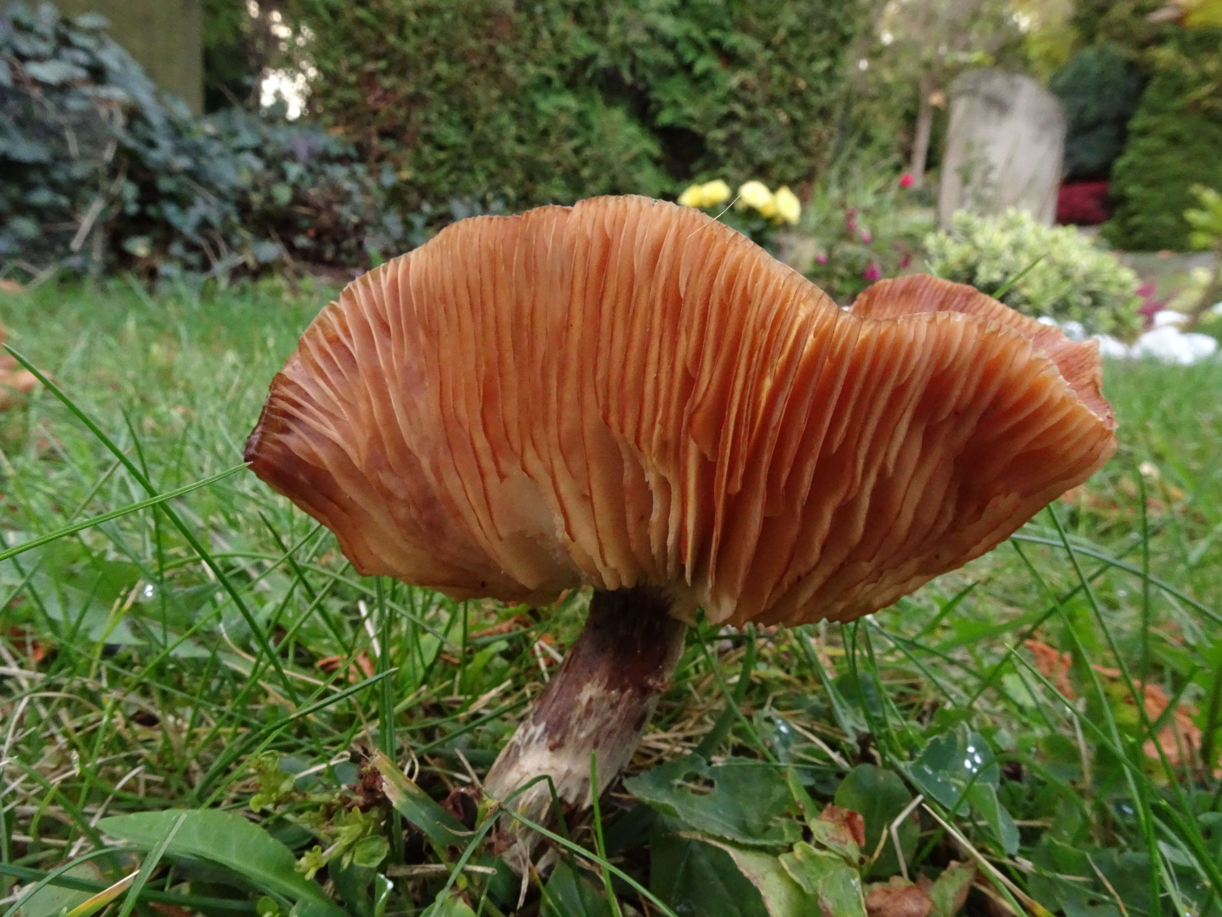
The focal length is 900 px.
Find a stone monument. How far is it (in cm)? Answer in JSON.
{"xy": [1001, 147], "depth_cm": 444.9}
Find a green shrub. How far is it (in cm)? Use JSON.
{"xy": [1047, 280], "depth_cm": 278.8}
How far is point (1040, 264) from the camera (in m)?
2.867
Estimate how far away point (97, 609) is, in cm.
58.3
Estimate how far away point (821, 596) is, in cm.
45.6
